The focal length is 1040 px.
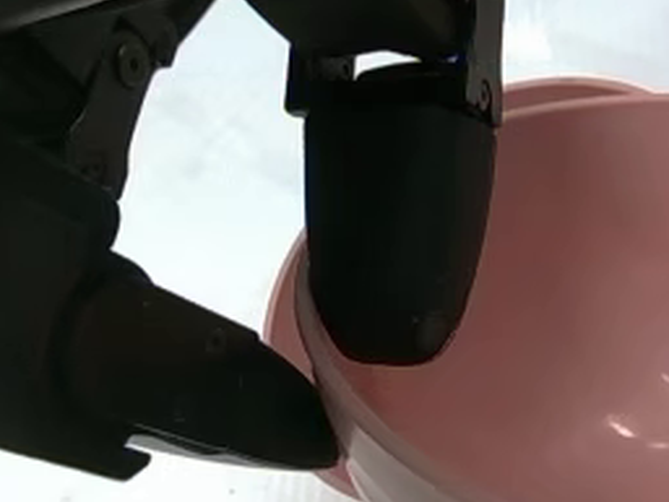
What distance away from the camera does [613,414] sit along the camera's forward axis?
191 millimetres

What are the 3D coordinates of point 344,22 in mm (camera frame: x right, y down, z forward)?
(1, -27, 121)

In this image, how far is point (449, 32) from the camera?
121mm

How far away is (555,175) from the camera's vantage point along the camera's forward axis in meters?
0.197

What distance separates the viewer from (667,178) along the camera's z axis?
0.649ft

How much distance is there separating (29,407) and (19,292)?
0.012 metres

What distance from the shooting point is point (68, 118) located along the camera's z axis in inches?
5.22

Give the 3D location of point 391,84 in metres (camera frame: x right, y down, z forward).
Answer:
(0.007, -0.021, 0.126)

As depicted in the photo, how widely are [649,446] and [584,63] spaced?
0.193m

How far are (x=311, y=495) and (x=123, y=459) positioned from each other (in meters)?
0.192

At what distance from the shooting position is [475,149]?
0.410 ft

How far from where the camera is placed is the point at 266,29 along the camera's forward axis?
476 mm

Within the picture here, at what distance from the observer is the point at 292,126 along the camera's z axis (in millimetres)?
419

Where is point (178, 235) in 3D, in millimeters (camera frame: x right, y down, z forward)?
(-62, -7, 413)

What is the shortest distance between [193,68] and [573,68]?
0.204m

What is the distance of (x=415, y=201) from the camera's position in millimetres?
123
